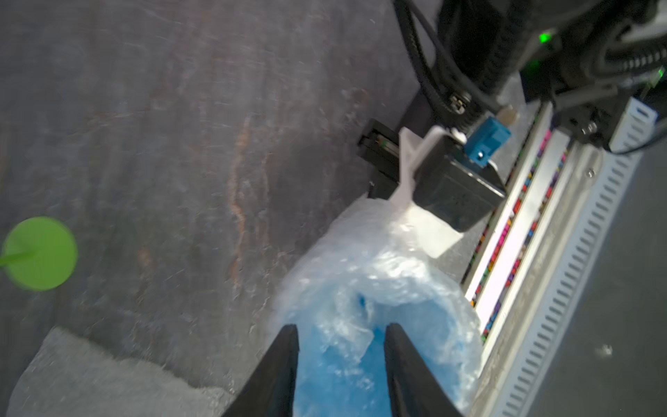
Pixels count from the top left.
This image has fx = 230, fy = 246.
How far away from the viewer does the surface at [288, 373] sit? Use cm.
7.9cm
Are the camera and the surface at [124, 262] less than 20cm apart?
no
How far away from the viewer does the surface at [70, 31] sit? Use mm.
253mm
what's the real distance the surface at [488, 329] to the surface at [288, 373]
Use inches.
11.8in
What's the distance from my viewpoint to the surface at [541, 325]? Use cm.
28.1cm
